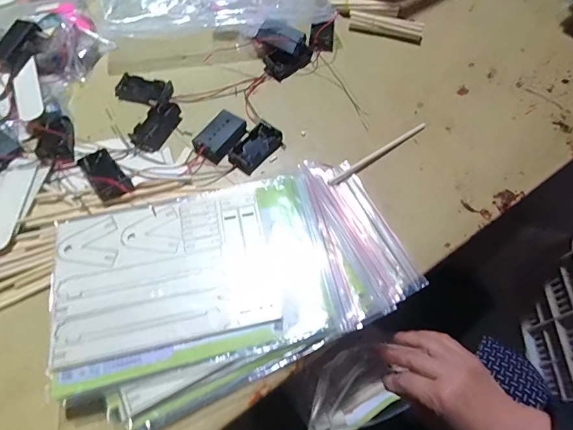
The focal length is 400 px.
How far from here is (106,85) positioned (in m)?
0.495

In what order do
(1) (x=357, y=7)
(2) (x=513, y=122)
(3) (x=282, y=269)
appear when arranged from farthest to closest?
(1) (x=357, y=7)
(2) (x=513, y=122)
(3) (x=282, y=269)

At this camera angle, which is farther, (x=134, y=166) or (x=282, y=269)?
(x=134, y=166)

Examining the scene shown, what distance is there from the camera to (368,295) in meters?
0.356

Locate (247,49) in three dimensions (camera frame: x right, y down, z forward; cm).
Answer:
(-5.0, -21.5, 52.2)

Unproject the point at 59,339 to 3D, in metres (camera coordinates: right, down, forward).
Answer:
(-0.178, 0.098, 0.320)

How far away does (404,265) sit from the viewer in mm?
384

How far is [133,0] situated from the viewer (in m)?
0.490

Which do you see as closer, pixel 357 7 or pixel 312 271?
pixel 312 271

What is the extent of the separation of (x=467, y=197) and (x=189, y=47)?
39.0cm

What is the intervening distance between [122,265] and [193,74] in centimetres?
26.9

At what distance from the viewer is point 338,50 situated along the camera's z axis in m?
0.523

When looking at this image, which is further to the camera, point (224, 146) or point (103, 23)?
point (103, 23)

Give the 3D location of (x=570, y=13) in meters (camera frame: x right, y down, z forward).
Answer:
(0.407, -0.289, 0.553)

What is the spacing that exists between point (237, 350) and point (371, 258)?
5.93 inches

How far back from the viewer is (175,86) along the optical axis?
49.3cm

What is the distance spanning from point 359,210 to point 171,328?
0.698 ft

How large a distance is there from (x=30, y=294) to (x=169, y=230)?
0.138 m

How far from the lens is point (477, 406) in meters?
0.340

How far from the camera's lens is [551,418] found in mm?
346

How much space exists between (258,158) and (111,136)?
0.169 metres

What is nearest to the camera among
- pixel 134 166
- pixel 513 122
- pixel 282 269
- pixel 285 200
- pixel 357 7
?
pixel 282 269

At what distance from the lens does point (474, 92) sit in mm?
501
